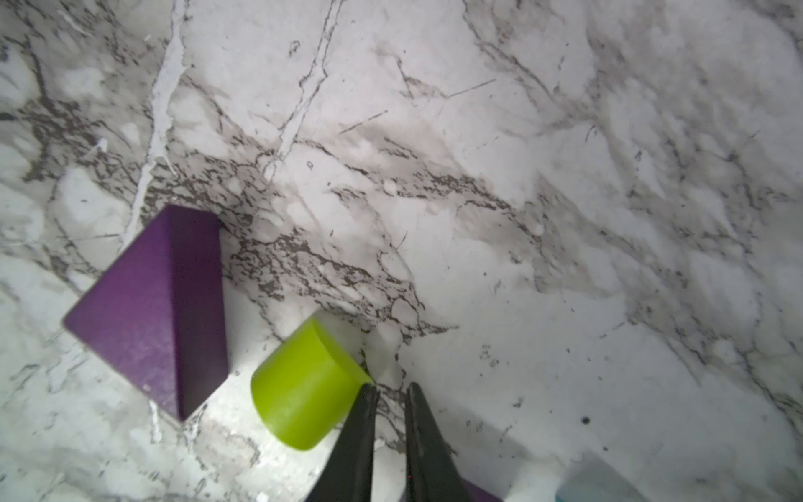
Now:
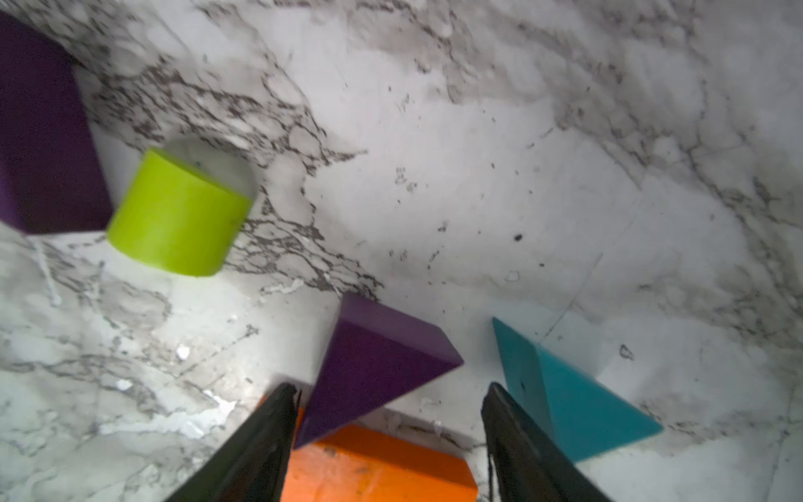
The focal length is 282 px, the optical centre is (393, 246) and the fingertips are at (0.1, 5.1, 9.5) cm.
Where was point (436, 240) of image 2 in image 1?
[511, 415]
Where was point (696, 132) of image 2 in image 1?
[751, 338]
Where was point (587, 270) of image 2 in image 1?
[647, 458]
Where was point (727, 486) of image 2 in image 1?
out of view
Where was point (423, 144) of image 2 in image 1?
[508, 326]
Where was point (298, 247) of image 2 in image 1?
[384, 409]
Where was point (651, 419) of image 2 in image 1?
out of view
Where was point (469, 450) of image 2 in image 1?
out of view
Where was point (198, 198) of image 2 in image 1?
[327, 380]
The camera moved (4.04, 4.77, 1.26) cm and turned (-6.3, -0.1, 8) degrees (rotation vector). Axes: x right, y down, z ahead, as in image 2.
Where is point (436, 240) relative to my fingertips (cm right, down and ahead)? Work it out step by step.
Same point in image 1: (511, 415)
Lens distortion: small, but non-square pixels can throw off triangulation
Depth ~ 11.2 cm
Right of the camera = (x - centre x) * depth / focal length = (436 - 393) * 11.2 / 282 = 1.7 cm
Down from the camera = (y - centre y) * depth / focal length = (240 - 246) * 11.2 / 282 = -0.2 cm
From the fingertips = (right, down, depth) - fingertips = (1.7, -0.2, 11.2) - (0.1, 5.1, 9.5) = (1.6, -5.3, 1.7) cm
Between the fingers? no
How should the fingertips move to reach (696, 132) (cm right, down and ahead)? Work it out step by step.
Same point in image 1: (751, 338)
Lens distortion: small, but non-square pixels can throw off triangulation
Depth ~ 12.2 cm
Right of the camera ~ 13.2 cm
Down from the camera ~ -4.6 cm
From the fingertips = (right, down, depth) - fingertips = (13.2, -4.6, 12.2) - (0.1, 5.1, 9.5) = (13.1, -9.7, 2.7) cm
Between the fingers? no
